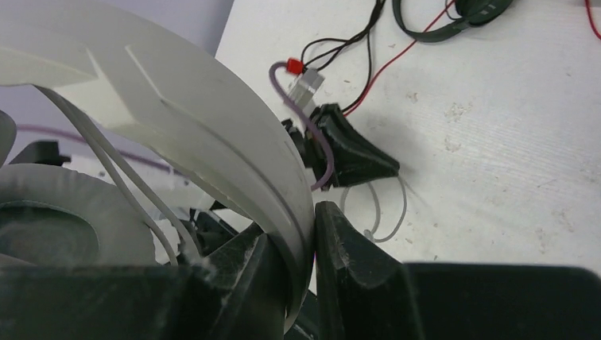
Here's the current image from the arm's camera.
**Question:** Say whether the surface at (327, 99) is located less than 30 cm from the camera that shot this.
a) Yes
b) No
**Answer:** b) No

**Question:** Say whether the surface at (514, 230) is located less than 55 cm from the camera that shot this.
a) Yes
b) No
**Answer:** a) Yes

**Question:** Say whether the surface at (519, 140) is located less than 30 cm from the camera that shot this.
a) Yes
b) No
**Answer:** b) No

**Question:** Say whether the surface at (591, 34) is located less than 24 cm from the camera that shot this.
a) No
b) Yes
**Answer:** a) No

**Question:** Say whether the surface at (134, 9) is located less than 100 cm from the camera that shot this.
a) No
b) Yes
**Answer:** b) Yes

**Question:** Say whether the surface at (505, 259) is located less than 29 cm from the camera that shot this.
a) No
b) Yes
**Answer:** a) No

